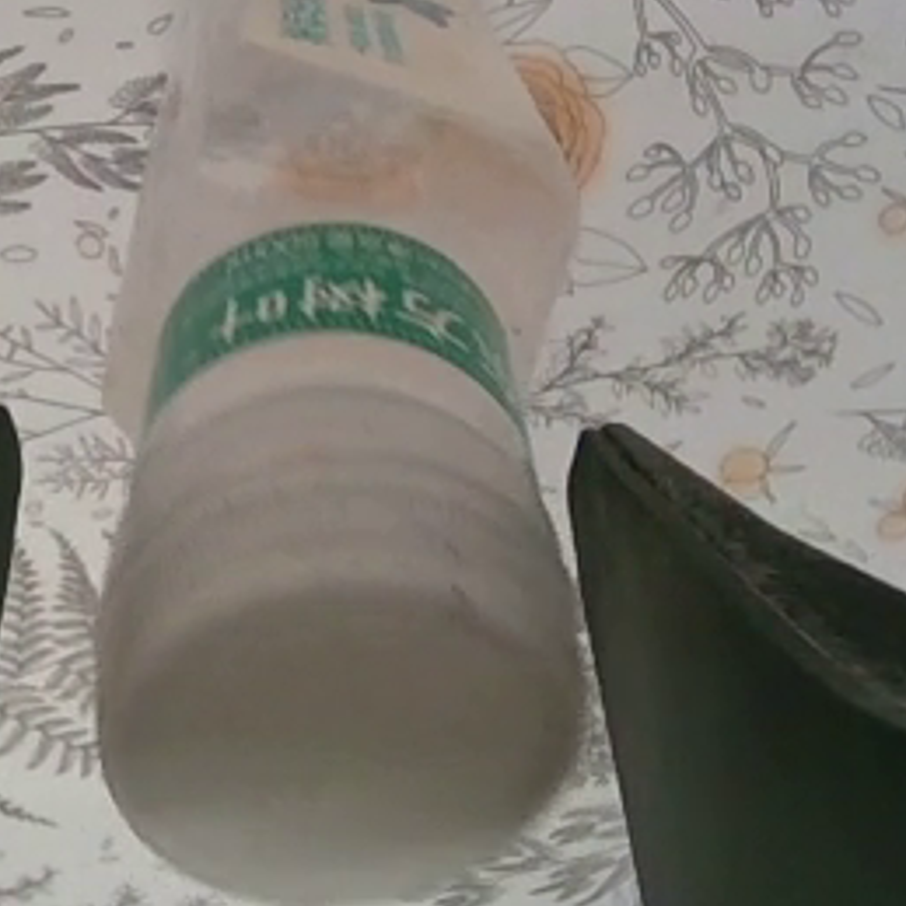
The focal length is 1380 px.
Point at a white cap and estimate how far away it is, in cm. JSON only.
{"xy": [341, 697], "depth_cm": 11.8}
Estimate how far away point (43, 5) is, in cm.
29.1
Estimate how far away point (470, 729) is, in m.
0.120
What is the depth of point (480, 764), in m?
0.121
